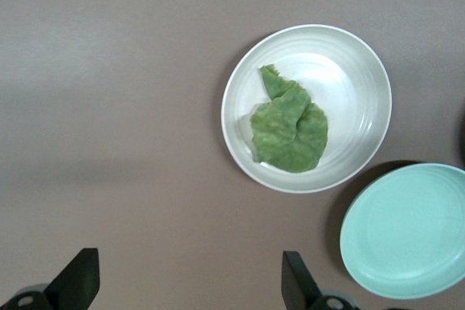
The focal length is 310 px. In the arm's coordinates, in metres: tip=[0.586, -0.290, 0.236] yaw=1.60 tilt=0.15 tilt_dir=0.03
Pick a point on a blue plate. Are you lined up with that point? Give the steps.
Blue plate: at (403, 233)
Where the gripper would land: (202, 152)
Error right in the image ≈ 0.274 m
Error up in the image ≈ -0.120 m
Image right, in the arm's axes = (cos(yaw), sin(yaw)) = (cos(1.60), sin(1.60)) = (-0.029, 1.000)
Image up, in the arm's axes = (-sin(yaw), cos(yaw)) = (-1.000, -0.029)
Move = error right · image right + error up · image up = 0.274 · (-0.029, 1.000) + (-0.120) · (-1.000, -0.029) = (0.112, 0.277) m
Target = tip + move = (0.586, -0.290) + (0.112, 0.277) = (0.698, -0.013) m
Length of the move = √(0.112² + 0.277²) = 0.299 m
Lined up (within 0.02 m)? 0.299 ≥ 0.02, so no
